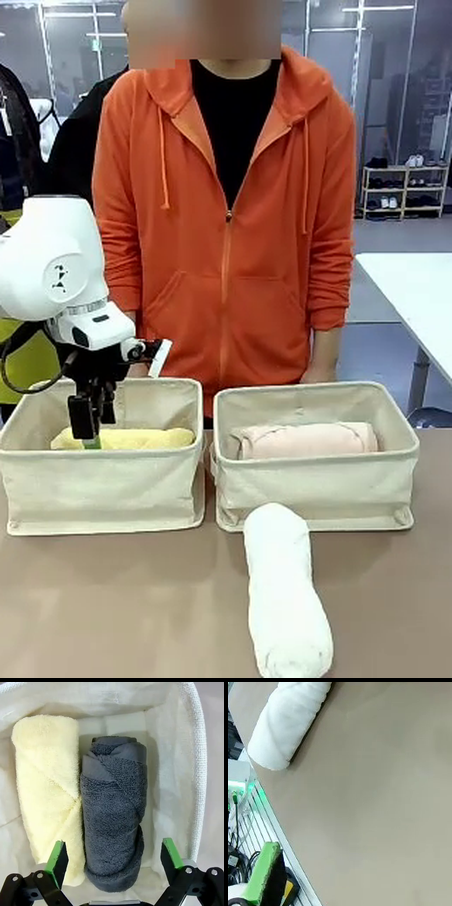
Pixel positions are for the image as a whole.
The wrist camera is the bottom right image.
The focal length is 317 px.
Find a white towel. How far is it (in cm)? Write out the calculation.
Position in the image: (291, 709)
Edges: (268, 699), (312, 723)
Span in pixels = √((312 − 268)² + (723 − 699)²) = 50 px
Real span ≈ 8.8 cm
Distance from the camera = focal length × real span ÷ span in pixels = 317 × 8.8 ÷ 50 = 55.8 cm
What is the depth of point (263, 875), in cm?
10.7
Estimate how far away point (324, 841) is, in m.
0.448
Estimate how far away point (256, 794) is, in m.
0.983
